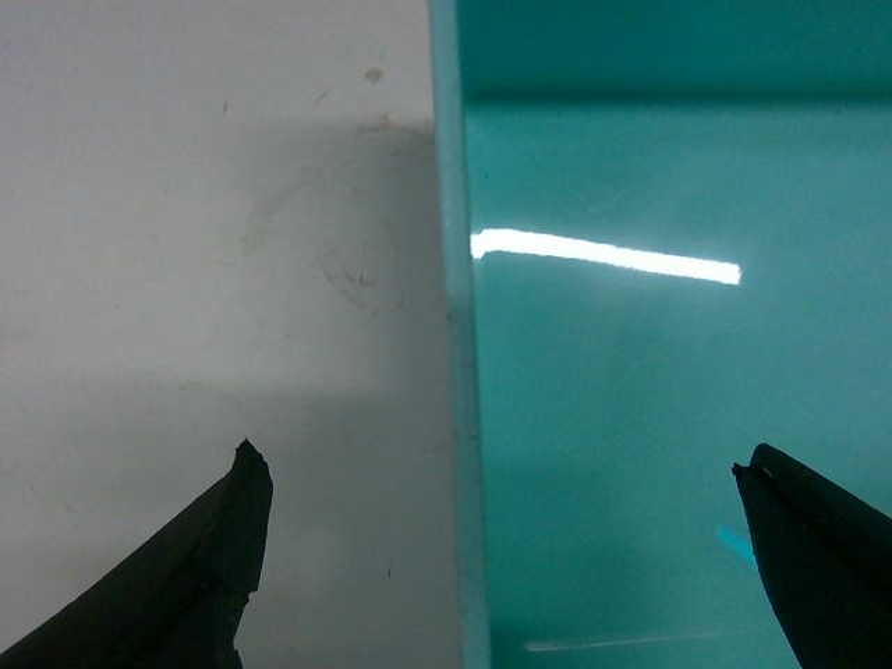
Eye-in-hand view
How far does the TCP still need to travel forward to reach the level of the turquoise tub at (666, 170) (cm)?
Roughly 11.2 cm ahead of the tips.
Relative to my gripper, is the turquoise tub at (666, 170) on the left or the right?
The turquoise tub at (666, 170)? right.
